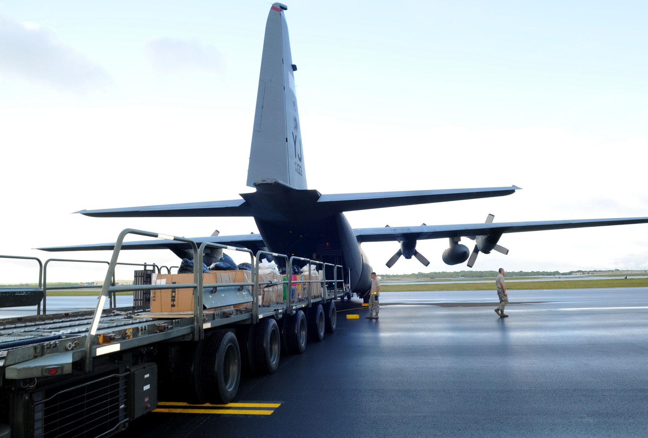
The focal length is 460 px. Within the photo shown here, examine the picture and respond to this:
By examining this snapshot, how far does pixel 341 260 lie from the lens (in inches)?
731

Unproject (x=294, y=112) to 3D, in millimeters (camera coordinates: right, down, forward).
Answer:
(-979, -3568, 15250)

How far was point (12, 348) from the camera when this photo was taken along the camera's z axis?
12.4 feet

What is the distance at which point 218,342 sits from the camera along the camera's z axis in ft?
19.4

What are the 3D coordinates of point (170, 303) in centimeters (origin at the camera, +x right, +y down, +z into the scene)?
(-203, 111, 602)

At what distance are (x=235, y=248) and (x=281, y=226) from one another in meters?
8.66

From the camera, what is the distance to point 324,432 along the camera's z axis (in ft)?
16.2

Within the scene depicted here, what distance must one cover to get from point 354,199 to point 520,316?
27.6 ft

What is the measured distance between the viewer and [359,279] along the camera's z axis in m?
20.6

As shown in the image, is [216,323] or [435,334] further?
[435,334]

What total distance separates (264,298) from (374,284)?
28.8 feet

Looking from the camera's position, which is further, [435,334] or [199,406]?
[435,334]

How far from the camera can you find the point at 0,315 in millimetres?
20500

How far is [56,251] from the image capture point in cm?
2272

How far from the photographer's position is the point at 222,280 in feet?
22.3

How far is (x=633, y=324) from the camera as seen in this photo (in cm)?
1345

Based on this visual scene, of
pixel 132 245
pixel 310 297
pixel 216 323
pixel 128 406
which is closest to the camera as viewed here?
pixel 128 406

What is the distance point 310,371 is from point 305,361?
1.03 meters

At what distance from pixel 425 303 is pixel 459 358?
16.7 metres

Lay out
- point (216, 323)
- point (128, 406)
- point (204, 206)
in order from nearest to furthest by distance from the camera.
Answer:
point (128, 406), point (216, 323), point (204, 206)

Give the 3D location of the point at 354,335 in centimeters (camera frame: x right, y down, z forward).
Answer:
(85, 327, 1285)

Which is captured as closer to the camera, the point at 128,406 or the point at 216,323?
the point at 128,406

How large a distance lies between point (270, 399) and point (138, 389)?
2.25 m
